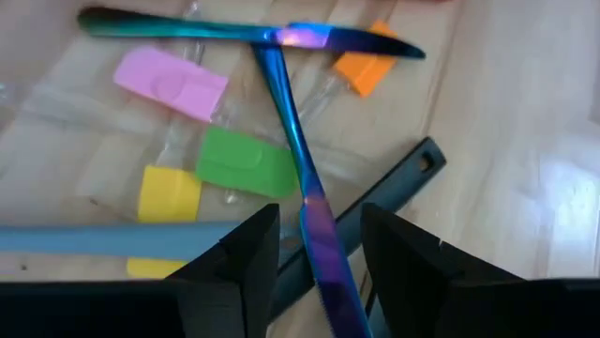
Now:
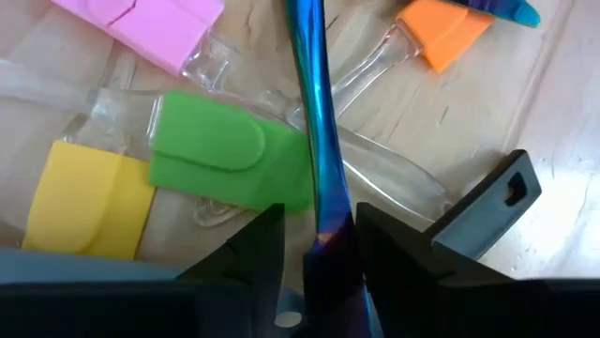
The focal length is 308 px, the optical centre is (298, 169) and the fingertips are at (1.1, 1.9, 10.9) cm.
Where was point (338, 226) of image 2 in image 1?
[315, 193]
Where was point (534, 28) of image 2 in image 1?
[425, 58]
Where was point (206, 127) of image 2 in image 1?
[228, 147]
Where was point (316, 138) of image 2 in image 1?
[294, 142]
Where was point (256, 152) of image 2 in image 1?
[257, 158]
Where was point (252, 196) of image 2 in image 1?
[257, 184]
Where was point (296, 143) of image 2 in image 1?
[280, 151]
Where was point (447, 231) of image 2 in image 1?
[376, 192]
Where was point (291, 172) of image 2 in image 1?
[279, 167]
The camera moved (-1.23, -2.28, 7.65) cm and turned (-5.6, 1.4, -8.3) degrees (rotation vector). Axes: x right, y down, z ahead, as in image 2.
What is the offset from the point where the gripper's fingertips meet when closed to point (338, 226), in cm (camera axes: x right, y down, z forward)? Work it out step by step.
In image 1: (315, 193)
Lens distortion: small
Corrected for the turn = (315, 193) rotated by (5.6, -1.4, 8.3) degrees = (306, 165)
Shift in y = 165 - 226 = -61 px
Pixels from centre = 165 - 169 = -4 px
Depth = (focal length · move down - pixels from centre · move ahead) / shift = (308 · (-2.28) - (-4) · 7.65) / (-61) = (-702.24 - (-30.6)) / (-61) = -671.64 / (-61) = 11.0 cm
Right of the camera = (x - centre x) · depth / focal length = (338 - 298) · 11.0 / 308 = 1.4 cm
Down from the camera = (y - centre y) · depth / focal length = (226 - 169) · 11.0 / 308 = 2.0 cm
Offset = (right, down, depth) - fingertips = (1.4, 2.0, 11.0) - (1.1, 1.9, 10.9) = (0.3, 0.1, 0.1) cm
Between the fingers? yes
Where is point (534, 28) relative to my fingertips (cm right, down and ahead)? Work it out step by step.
In image 1: (425, 58)
Lens distortion: small
Corrected for the turn = (425, 58) rotated by (5.6, -1.4, 8.3) degrees = (438, 44)
Shift in x = 438 - 534 = -96 px
Pixels from centre = 438 - 298 = 140 px
Depth = (focal length · move right - pixels from centre · move ahead) / shift = (308 · (-1.23) - 140 · 7.65) / (-96) = (-378.84 - 1071) / (-96) = -1449.84 / (-96) = 15.1 cm
Right of the camera ≈ 11.8 cm
Down from the camera ≈ -7.0 cm
Offset = (right, down, depth) - fingertips = (11.8, -7.0, 15.1) - (1.1, 1.9, 10.9) = (10.7, -8.9, 4.2) cm
Between the fingers? no
